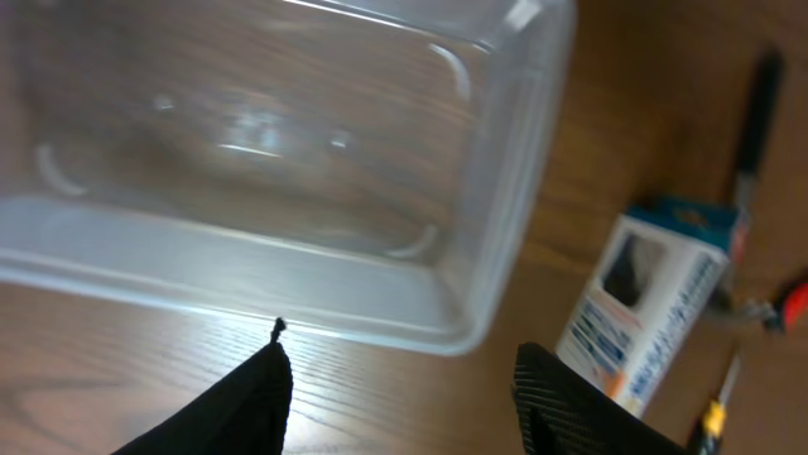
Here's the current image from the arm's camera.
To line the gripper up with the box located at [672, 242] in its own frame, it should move 16.1 cm to the right and 3.8 cm down.
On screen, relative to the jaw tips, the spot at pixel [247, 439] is lower.
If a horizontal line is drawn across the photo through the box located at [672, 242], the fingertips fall below it.
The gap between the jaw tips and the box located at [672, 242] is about 22.0 cm.
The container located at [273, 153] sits 22.2 cm from the gripper's fingertips.
